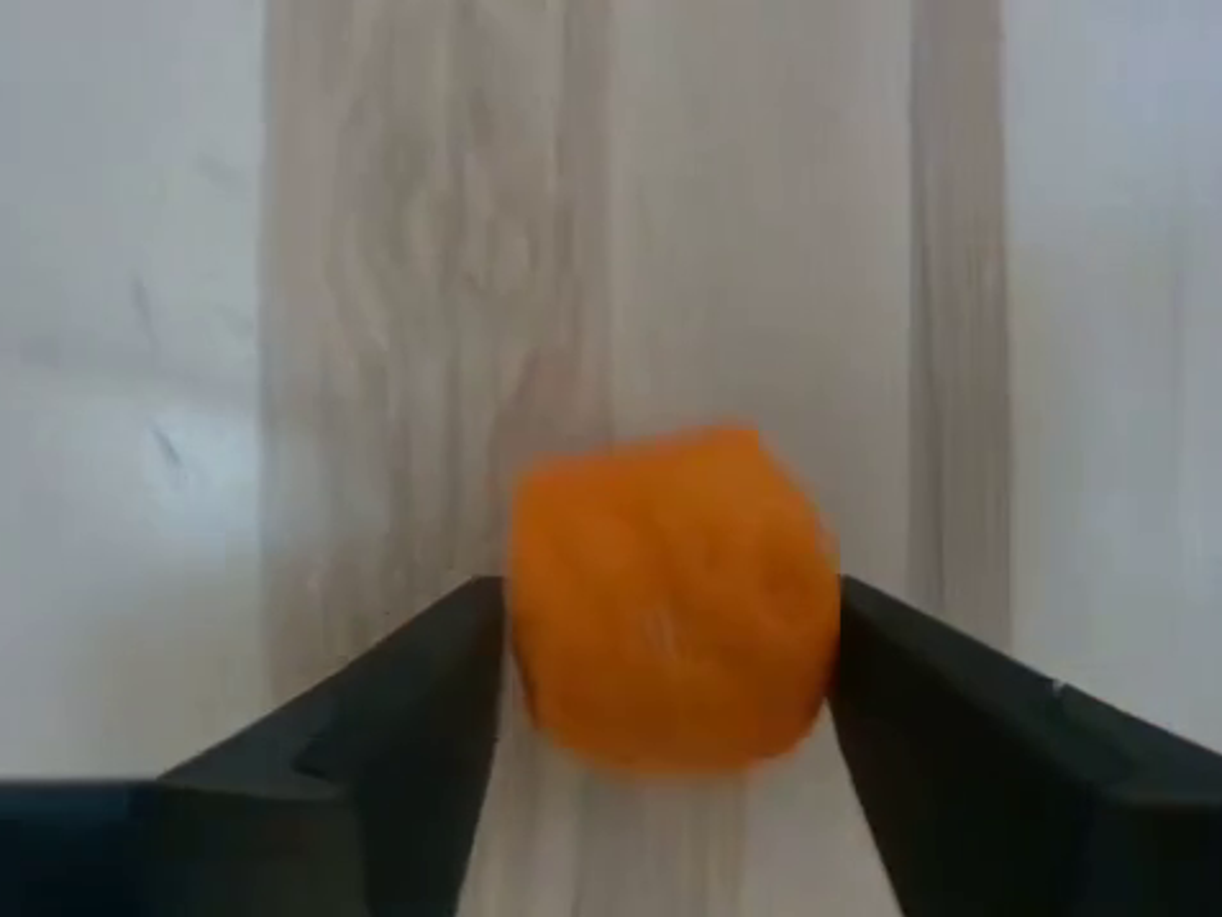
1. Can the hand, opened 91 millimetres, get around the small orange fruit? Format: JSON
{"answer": true}
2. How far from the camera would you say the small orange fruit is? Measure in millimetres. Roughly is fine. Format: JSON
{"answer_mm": 91}
